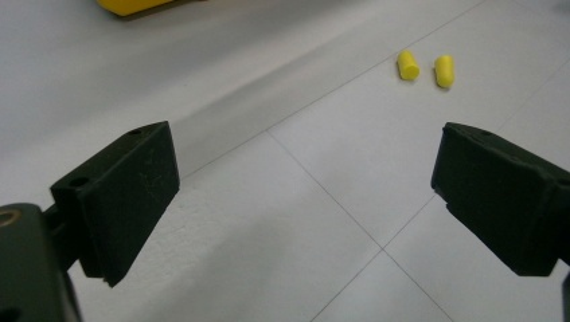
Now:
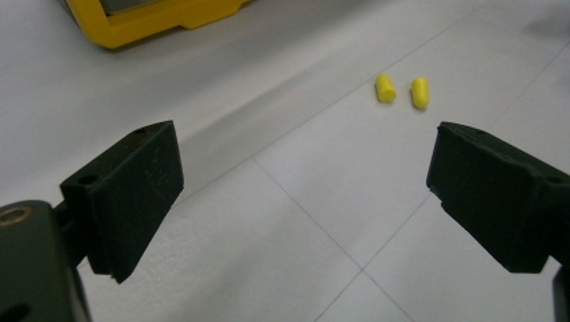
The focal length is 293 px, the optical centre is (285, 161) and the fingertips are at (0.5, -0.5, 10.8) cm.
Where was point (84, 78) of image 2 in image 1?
[94, 45]
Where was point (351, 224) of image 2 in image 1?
[371, 202]
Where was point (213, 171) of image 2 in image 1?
[226, 142]
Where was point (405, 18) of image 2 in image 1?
out of view
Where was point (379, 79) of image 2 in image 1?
[401, 56]
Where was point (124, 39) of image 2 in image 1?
[135, 7]
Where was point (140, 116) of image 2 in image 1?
[151, 85]
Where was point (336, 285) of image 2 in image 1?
[356, 263]
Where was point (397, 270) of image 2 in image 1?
[418, 250]
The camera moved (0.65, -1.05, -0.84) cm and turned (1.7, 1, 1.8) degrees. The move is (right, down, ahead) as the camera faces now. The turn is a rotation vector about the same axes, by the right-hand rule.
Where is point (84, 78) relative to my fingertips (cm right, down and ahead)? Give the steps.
Match in image 1: (94, 45)
Lens distortion: small
With the camera's turn undone = (94, 45) rotated by (-1.7, -1, -1.8) degrees = (85, 60)
Disparity in y = 60 - 78 = -18 px
Pixels from centre = 60 - 161 = -101 px
Depth = (focal length * move down - pixels from centre * move ahead) / disparity = (293 * (-1.05) - (-101) * (-0.84)) / (-18) = (-307.65 - 84.84) / (-18) = -392.49 / (-18) = 21.8 cm
Right of the camera: about -15.2 cm
Down from the camera: about -6.3 cm
From the fingertips = (right, down, depth) - fingertips = (-15.2, -6.3, 21.8) - (0.5, -0.5, 10.8) = (-15.7, -5.8, 11.0) cm
Would closing now pinch that exact spot? no
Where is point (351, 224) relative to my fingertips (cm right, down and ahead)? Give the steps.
Match in image 1: (371, 202)
Lens distortion: small
With the camera's turn undone = (371, 202) rotated by (-1.7, -1, -1.8) degrees = (367, 208)
Disparity in x = 367 - 351 = 16 px
Pixels from centre = 367 - 285 = 82 px
Depth = (focal length * move right - pixels from centre * move ahead) / disparity = (293 * 0.65 - 82 * (-0.84)) / 16 = (190.45 - (-68.88)) / 16 = 259.33 / 16 = 16.2 cm
Right of the camera = (x - centre x) * depth / focal length = (351 - 285) * 16.2 / 293 = 3.6 cm
Down from the camera = (y - centre y) * depth / focal length = (224 - 161) * 16.2 / 293 = 3.5 cm
From the fingertips = (right, down, depth) - fingertips = (3.6, 3.5, 16.2) - (0.5, -0.5, 10.8) = (3.1, 4.0, 5.4) cm
Would closing now pinch that exact spot? no
